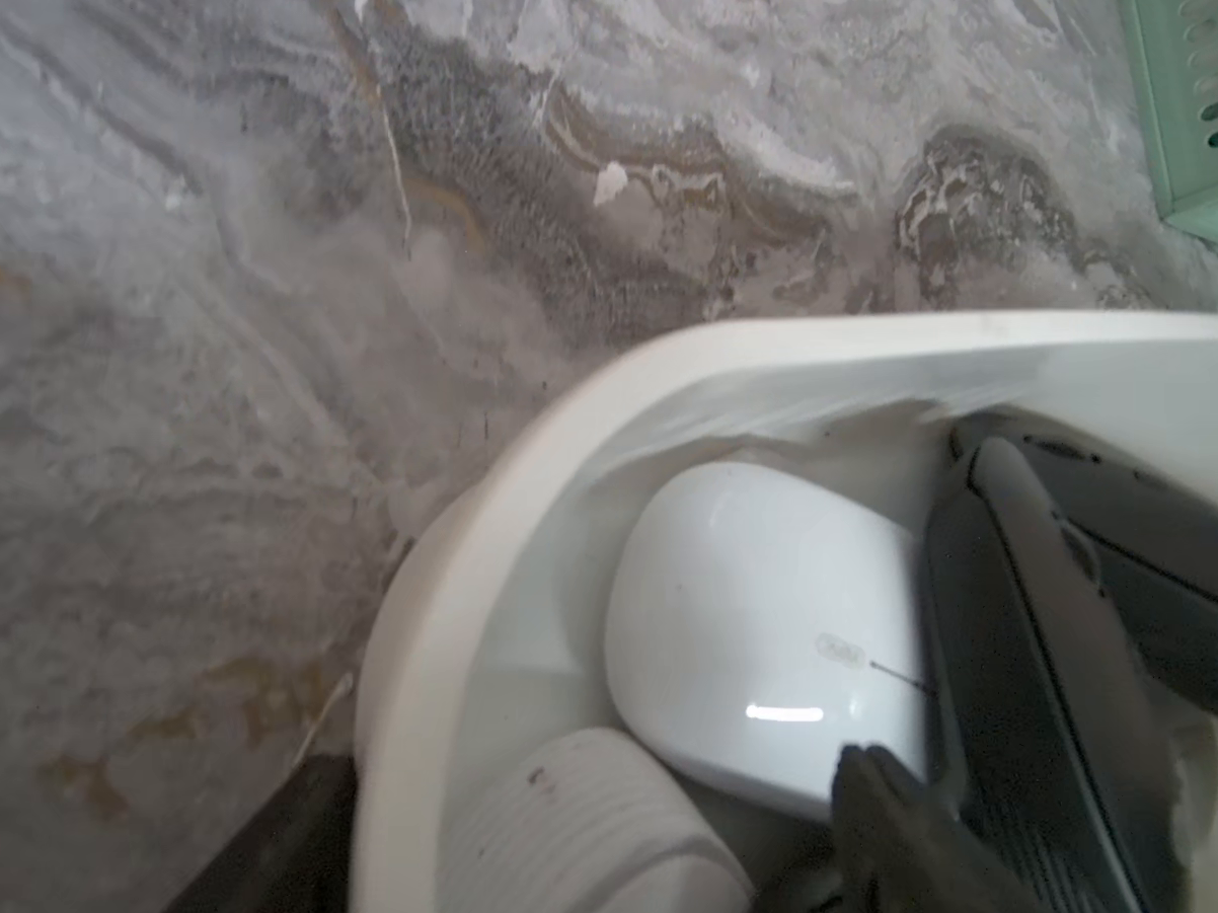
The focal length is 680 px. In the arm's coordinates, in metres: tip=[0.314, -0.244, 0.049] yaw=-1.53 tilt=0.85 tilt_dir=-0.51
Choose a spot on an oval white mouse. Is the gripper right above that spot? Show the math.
Oval white mouse: at (760, 644)
Going straight down, the gripper lands at: (499, 721)
Gap right in the image ≈ 0.035 m
Gap up in the image ≈ 0.013 m
Image right, in the arm's axes = (cos(yaw), sin(yaw)) = (cos(-1.53), sin(-1.53)) = (0.041, -0.999)
Image up, in the arm's axes = (-sin(yaw), cos(yaw)) = (0.999, 0.041)
Move = gap right * image right + gap up * image up = 0.035 * (0.041, -0.999) + 0.013 * (0.999, 0.041) = (0.014, -0.034) m
New position = tip + move = (0.314, -0.244) + (0.014, -0.034) = (0.328, -0.278) m
Distance to move = sqrt(0.014^2 + (-0.034)^2) = 0.037 m
Lined up (within 0.02 m)? 0.037 >= 0.02, so no
